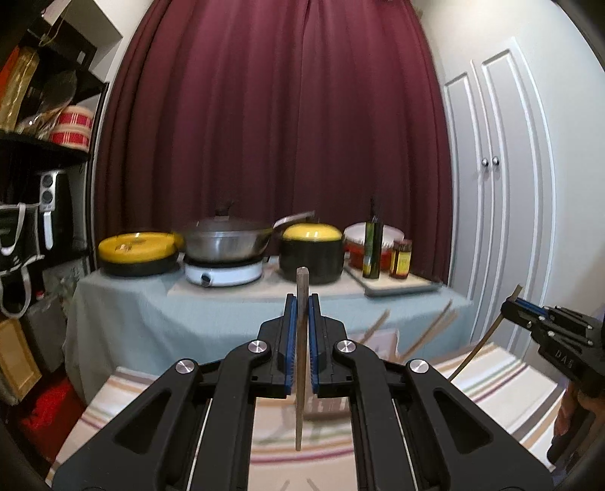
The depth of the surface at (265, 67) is 87.7 cm.
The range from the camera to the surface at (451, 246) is 108.2 cm.
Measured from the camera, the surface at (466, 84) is 77.1 cm away.
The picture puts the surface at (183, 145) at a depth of 88.2 cm.
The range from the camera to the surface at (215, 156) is 96.2 cm.
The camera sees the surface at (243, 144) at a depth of 93.4 cm.
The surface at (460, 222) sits 101.7 cm from the camera.
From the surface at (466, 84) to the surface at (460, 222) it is 77.2 cm.
